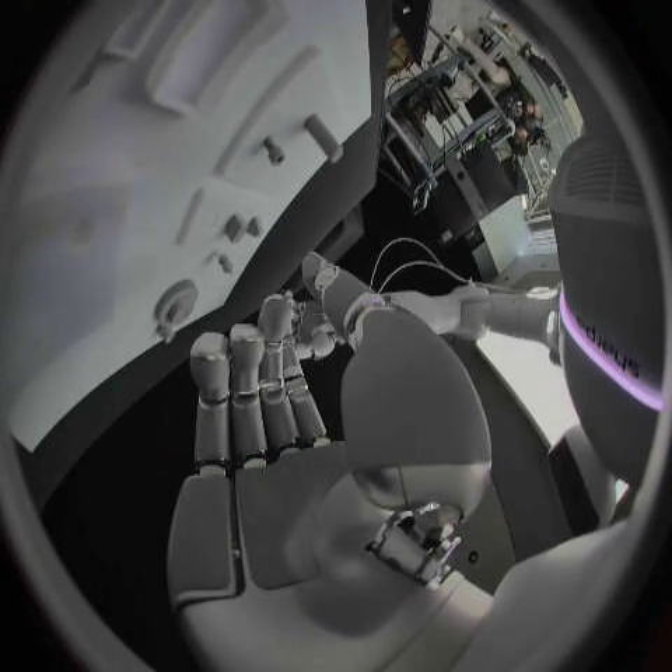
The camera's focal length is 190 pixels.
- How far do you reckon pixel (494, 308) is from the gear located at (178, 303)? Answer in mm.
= 636
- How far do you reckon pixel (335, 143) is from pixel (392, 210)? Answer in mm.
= 2884
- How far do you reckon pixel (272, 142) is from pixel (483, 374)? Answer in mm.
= 2340
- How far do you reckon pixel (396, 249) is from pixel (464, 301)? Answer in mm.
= 2416
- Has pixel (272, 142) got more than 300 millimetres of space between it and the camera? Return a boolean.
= False
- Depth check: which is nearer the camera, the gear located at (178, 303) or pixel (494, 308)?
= gear located at (178, 303)
